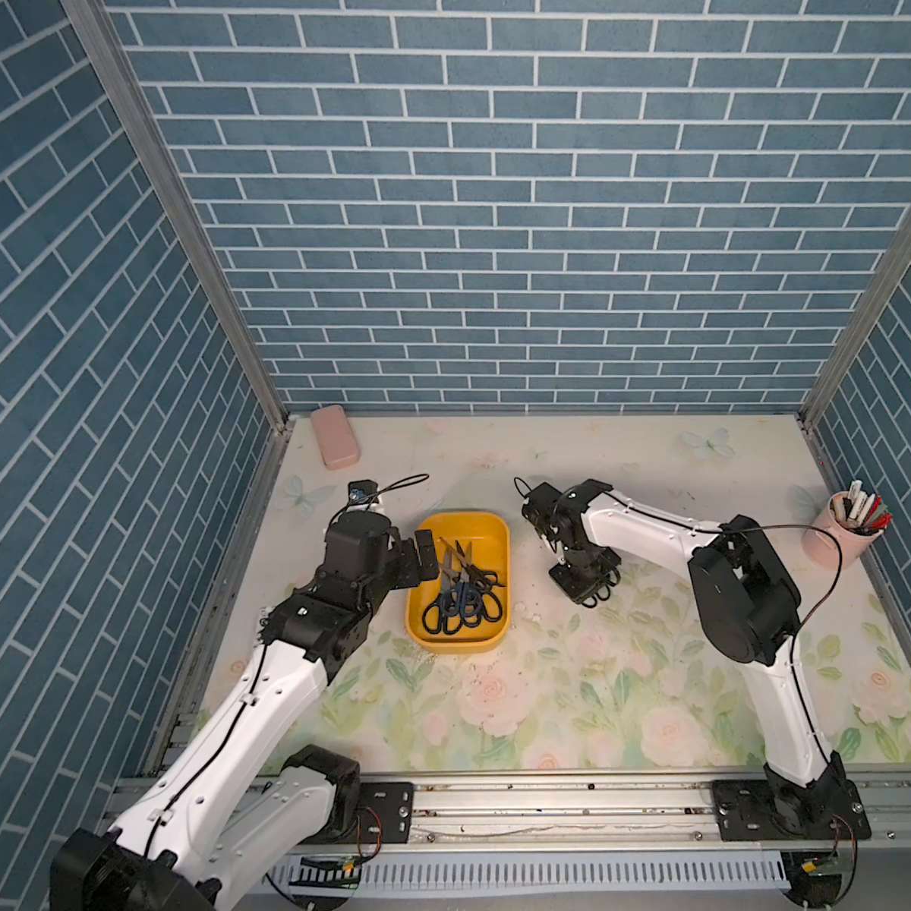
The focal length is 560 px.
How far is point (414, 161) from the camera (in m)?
0.86
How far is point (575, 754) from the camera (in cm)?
80.4
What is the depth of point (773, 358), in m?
1.16
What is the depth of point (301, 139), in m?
0.84
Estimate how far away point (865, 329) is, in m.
1.08
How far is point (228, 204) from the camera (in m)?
0.91
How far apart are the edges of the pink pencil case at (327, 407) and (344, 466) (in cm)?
15.1
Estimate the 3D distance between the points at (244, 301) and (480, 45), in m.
0.61
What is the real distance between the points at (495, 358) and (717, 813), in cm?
86.1
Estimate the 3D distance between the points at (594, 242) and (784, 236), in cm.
32.4
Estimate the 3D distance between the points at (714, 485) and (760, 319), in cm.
33.5
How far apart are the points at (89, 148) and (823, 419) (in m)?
1.38
